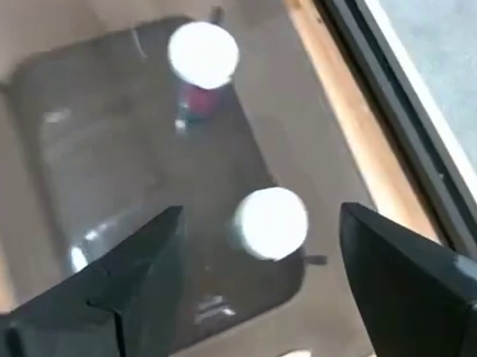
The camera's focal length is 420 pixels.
Before the grasp: does the white cap near 202,49 fit within a 5 centimetres grip aperture?
1) Yes
2) No
1)
